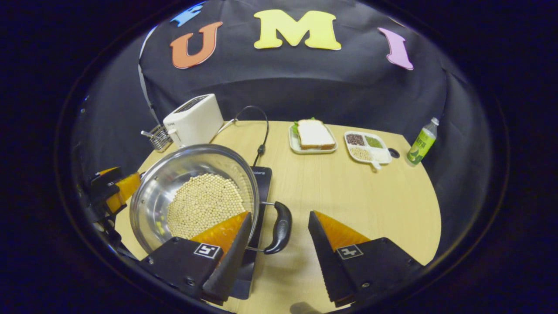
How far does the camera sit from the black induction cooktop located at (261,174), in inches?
11.7 inches or so.

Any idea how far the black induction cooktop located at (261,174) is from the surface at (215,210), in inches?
I get 5.1 inches.

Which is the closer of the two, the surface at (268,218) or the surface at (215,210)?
I'd say the surface at (215,210).

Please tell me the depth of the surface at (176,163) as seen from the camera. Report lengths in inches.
Roughly 9.5 inches.

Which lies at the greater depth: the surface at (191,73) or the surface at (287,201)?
The surface at (191,73) is farther.

